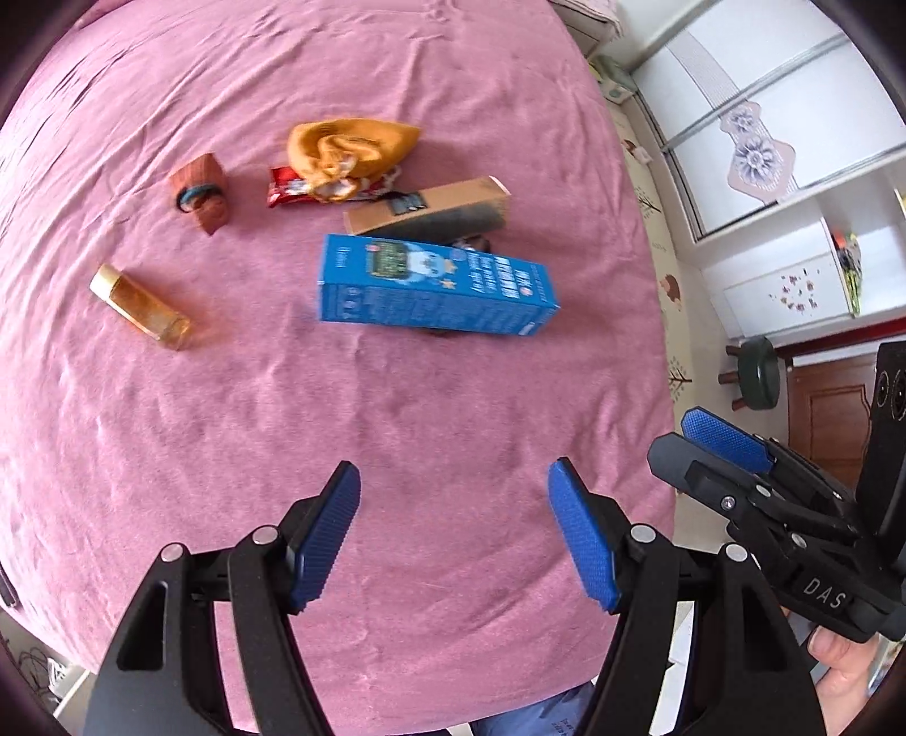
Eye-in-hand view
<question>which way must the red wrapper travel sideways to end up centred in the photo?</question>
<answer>right</answer>
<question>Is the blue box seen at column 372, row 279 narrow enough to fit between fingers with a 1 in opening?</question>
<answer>No.</answer>
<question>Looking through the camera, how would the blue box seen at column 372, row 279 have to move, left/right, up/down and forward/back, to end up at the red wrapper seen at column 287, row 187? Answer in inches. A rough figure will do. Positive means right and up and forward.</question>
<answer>(-4, 4, 1)</answer>
